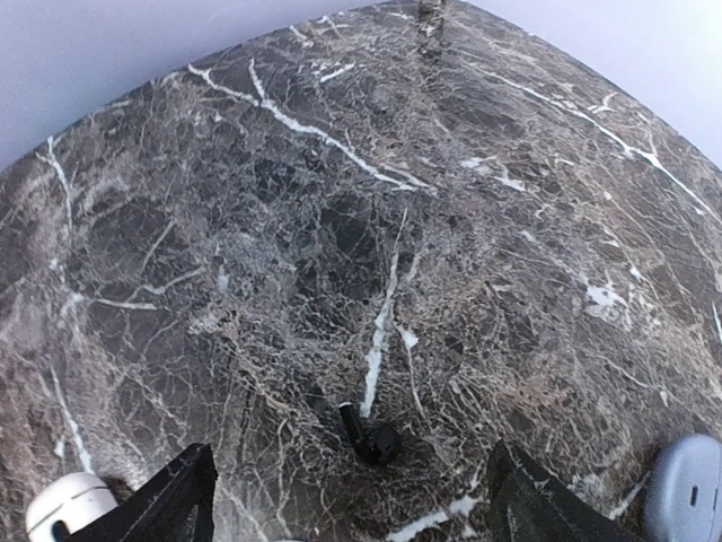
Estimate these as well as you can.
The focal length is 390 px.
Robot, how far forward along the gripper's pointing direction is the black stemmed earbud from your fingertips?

In the pointing direction, the distance still to close between the jaws and the black stemmed earbud is 4.2 centimeters.

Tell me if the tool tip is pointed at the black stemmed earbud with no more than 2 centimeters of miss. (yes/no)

no

